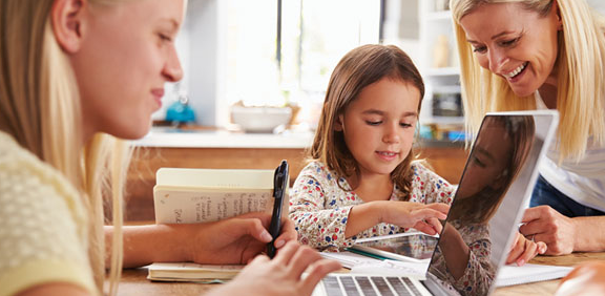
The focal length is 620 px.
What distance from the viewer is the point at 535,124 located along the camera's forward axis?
69 cm

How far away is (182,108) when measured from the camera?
4.36 m

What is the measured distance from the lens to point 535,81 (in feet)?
4.53

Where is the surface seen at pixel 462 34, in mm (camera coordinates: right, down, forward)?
(407, -290, 1547)

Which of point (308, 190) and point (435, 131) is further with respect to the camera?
point (435, 131)

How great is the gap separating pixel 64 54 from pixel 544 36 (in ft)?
3.51

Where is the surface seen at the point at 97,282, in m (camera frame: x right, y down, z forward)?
(-0.26, 0.17, 0.80)

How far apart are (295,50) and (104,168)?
432cm

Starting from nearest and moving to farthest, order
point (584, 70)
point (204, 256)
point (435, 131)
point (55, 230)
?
point (55, 230), point (204, 256), point (584, 70), point (435, 131)

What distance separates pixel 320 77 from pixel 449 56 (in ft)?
3.73

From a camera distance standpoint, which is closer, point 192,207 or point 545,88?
point 192,207

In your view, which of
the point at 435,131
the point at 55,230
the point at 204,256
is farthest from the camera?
the point at 435,131

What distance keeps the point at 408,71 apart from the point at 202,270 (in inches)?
32.7

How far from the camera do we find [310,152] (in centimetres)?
172

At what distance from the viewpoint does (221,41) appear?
13.9 ft

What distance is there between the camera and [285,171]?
1000 mm

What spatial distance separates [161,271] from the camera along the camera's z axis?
947 mm

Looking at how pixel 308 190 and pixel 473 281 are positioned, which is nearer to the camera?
pixel 473 281

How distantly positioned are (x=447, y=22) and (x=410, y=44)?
616mm

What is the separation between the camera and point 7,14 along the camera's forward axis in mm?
596

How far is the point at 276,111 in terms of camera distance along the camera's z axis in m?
3.21

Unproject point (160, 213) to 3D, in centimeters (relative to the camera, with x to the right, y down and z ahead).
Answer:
(-24, 11, 105)

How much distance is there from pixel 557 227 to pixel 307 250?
0.68 metres
